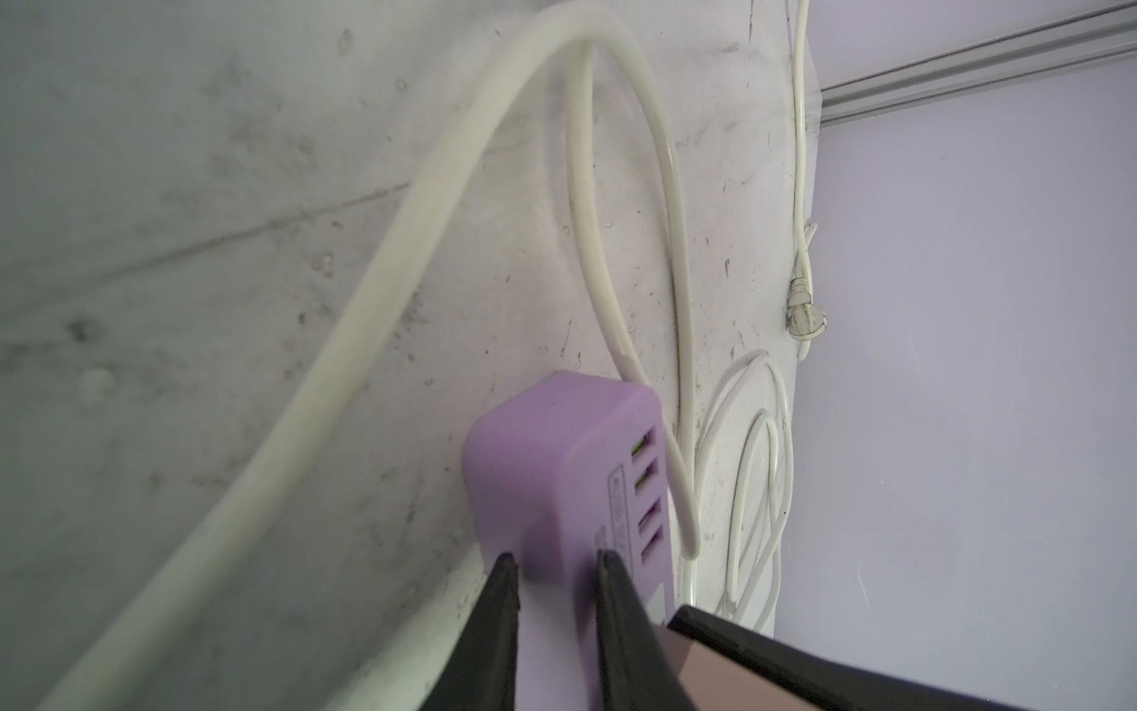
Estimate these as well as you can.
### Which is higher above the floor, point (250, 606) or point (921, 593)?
Point (921, 593)

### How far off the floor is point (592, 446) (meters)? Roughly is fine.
0.03 m

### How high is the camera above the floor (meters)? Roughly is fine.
0.08 m

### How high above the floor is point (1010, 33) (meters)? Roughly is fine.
0.15 m

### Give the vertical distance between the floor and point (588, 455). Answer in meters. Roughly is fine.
0.03 m

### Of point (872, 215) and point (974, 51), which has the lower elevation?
Point (872, 215)

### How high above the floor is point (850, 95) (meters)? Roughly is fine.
0.02 m

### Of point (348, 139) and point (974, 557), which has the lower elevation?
Point (348, 139)

